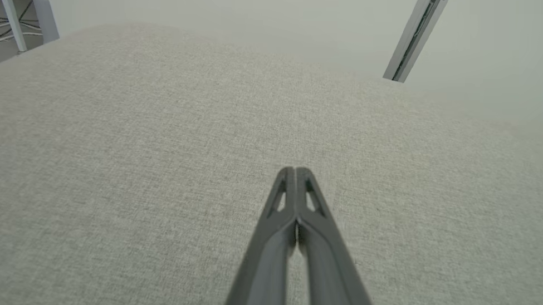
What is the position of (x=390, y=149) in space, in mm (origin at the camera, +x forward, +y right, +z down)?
(250, 114, -2)

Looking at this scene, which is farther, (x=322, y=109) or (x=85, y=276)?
(x=322, y=109)

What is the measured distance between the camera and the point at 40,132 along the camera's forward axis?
210mm

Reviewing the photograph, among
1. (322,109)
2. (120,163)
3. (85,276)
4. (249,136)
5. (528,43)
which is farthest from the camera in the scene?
(528,43)

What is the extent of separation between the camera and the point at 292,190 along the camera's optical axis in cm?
9.0

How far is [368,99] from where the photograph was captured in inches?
13.07

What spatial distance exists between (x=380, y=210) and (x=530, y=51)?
0.820 meters

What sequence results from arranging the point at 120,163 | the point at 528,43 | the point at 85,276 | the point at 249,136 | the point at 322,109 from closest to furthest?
the point at 85,276 → the point at 120,163 → the point at 249,136 → the point at 322,109 → the point at 528,43

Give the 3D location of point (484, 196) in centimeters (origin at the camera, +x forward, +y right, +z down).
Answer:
(21.9, 18.9, 3.9)

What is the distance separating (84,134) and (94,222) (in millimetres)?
82

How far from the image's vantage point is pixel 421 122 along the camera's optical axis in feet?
1.000

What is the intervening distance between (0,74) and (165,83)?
5.84 inches

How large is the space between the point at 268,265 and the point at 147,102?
0.230 metres

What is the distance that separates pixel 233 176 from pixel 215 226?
1.62 inches

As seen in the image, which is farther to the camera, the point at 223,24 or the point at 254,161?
the point at 223,24

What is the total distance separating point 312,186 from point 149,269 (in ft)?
0.350

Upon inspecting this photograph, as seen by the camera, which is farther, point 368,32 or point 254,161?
point 368,32

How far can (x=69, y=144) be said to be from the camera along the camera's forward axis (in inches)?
8.05

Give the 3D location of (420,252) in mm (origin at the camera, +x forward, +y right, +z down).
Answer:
(171, 100, 68)

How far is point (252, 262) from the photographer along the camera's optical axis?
66 millimetres

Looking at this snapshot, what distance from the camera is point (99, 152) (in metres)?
0.201

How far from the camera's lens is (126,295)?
13.8 centimetres

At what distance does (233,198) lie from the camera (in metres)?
0.185
